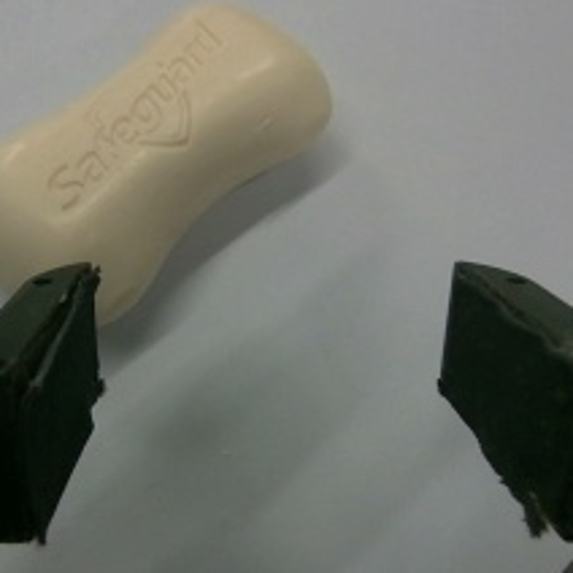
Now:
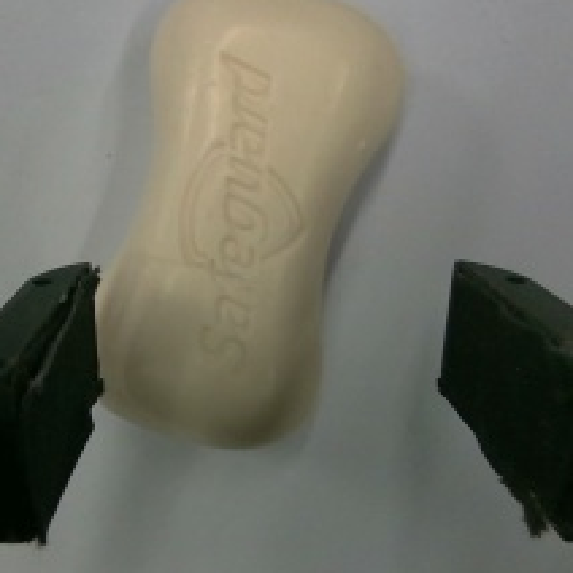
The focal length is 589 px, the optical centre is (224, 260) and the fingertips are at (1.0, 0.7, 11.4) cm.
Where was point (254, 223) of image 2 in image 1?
[150, 119]
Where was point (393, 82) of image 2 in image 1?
[314, 100]
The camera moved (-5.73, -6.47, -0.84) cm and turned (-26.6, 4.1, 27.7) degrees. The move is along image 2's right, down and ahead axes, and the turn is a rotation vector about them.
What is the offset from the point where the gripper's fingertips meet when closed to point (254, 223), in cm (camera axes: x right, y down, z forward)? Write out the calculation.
Match in image 1: (150, 119)
Lens distortion: small
Without the rotation = (150, 119) rotated by (26.6, -4.1, -27.7) degrees = (-65, -143)
Disparity in y = -143 - 223 = -366 px
Pixels from centre = -143 - 260 = -403 px
Depth = (focal length * move down - pixels from centre * move ahead) / disparity = (589 * (-6.47) - (-403) * (-0.84)) / (-366) = (-3810.83 - 338.52) / (-366) = -4149.35 / (-366) = 11.3 cm
Right of the camera = (x - centre x) * depth / focal length = (254 - 224) * 11.3 / 589 = 0.6 cm
Down from the camera = (y - centre y) * depth / focal length = (223 - 260) * 11.3 / 589 = -0.7 cm
From the fingertips = (right, down, depth) - fingertips = (0.6, -0.7, 11.3) - (1.0, 0.7, 11.4) = (-0.4, -1.4, -0.1) cm
If I closed now, would that point be between the fingertips? maybe
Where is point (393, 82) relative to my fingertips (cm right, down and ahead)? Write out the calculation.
Match in image 1: (314, 100)
Lens distortion: small
Without the rotation = (314, 100) rotated by (26.6, -4.1, -27.7) degrees = (104, -276)
Disparity in y = -276 - 82 = -358 px
Pixels from centre = -276 - 260 = -536 px
Depth = (focal length * move down - pixels from centre * move ahead) / disparity = (589 * (-6.47) - (-536) * (-0.84)) / (-358) = (-3810.83 - 450.24) / (-358) = -4261.07 / (-358) = 11.9 cm
Right of the camera = (x - centre x) * depth / focal length = (393 - 224) * 11.9 / 589 = 3.4 cm
Down from the camera = (y - centre y) * depth / focal length = (82 - 260) * 11.9 / 589 = -3.6 cm
From the fingertips = (right, down, depth) - fingertips = (3.4, -3.6, 11.9) - (1.0, 0.7, 11.4) = (2.4, -4.3, 0.5) cm
If I closed now, would that point be between the fingertips? no
